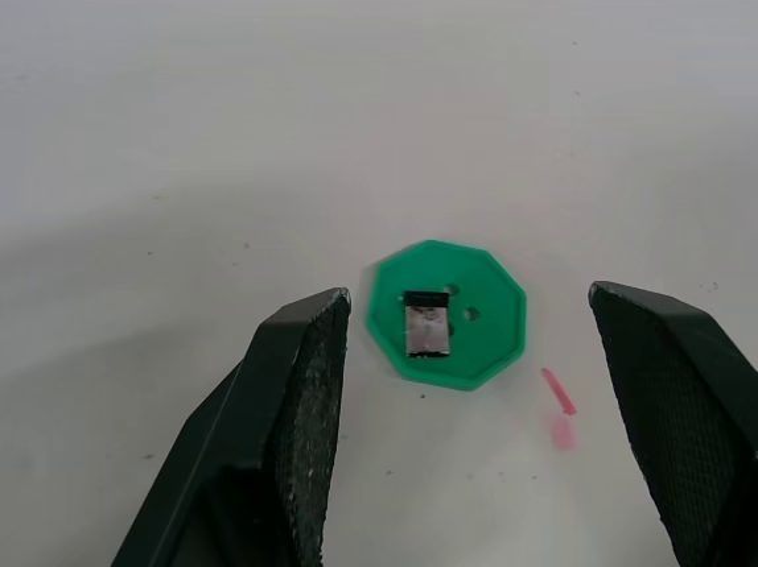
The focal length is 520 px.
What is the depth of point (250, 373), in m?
0.065
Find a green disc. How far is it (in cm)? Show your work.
Position in the image: (485, 297)
Edges: (371, 300), (524, 329)
Size in the image = sqrt((524 - 371)^2 + (329 - 300)^2) = 156 px
Real size: about 4.4 cm
Distance = focal length * real size / size in the image = 520 * 4.4 / 156 = 14.7 cm
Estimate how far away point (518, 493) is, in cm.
11.9
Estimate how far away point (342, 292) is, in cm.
9.4
